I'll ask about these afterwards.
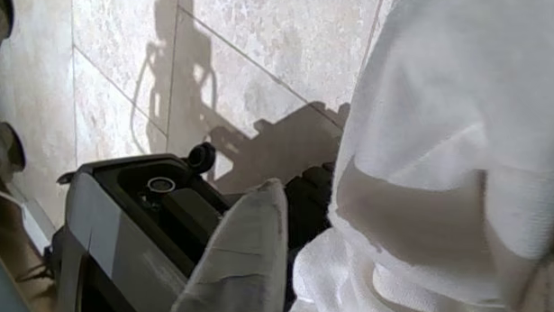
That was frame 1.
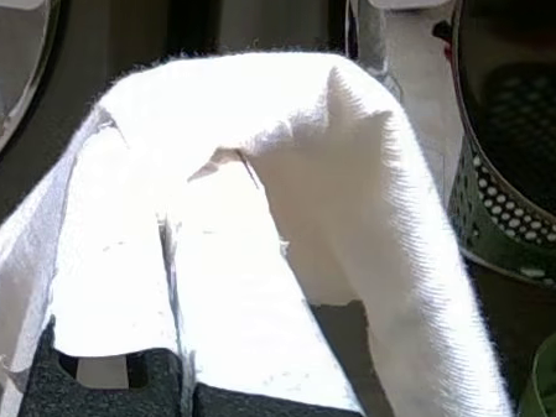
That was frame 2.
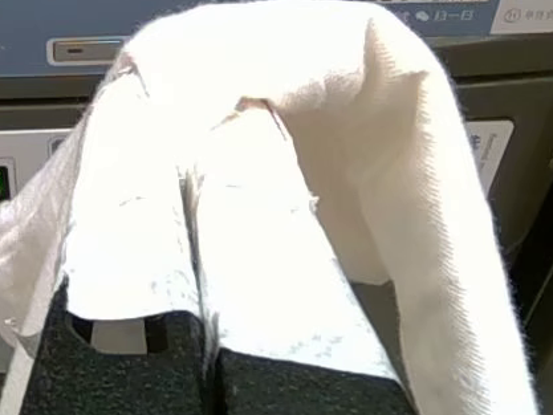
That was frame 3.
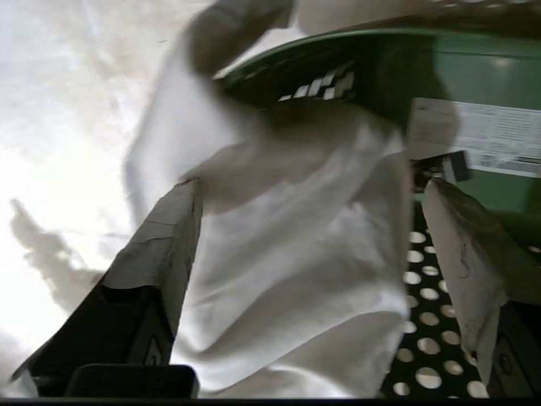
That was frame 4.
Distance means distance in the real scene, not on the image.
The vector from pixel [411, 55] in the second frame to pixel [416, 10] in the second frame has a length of 0.03 meters.
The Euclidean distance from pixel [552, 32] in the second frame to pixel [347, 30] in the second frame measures 0.13 meters.
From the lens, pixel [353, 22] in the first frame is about 0.60 meters away.
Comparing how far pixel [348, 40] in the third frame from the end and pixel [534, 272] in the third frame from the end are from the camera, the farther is pixel [534, 272] in the third frame from the end.
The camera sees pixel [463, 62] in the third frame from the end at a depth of 0.55 meters.
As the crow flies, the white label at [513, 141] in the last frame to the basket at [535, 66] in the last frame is 0.08 meters.
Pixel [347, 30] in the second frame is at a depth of 0.52 meters.
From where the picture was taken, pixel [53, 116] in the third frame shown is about 0.36 meters away.
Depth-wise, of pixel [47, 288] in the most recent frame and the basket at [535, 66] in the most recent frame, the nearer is the basket at [535, 66] in the most recent frame.
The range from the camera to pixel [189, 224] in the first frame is 0.47 meters.
